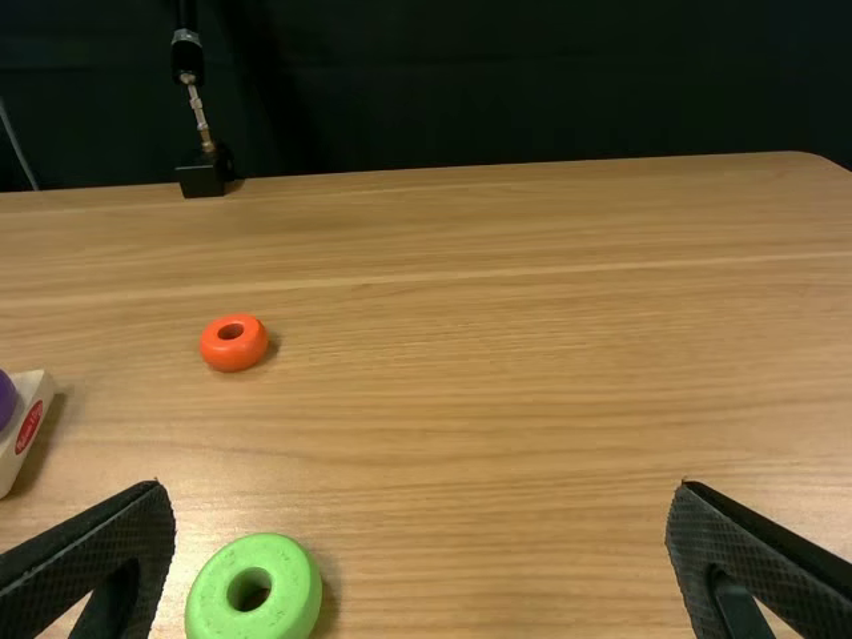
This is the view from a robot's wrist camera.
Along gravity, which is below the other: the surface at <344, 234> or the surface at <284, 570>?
the surface at <344, 234>

